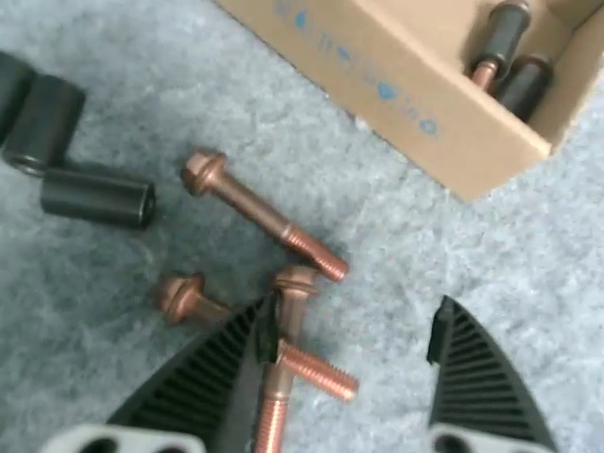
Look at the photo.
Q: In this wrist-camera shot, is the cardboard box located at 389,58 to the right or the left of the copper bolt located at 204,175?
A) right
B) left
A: A
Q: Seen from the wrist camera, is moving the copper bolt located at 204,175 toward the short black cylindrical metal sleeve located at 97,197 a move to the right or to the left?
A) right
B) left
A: B
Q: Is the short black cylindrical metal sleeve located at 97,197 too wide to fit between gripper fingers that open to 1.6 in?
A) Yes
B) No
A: B
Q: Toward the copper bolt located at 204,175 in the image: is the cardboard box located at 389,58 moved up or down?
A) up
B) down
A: B
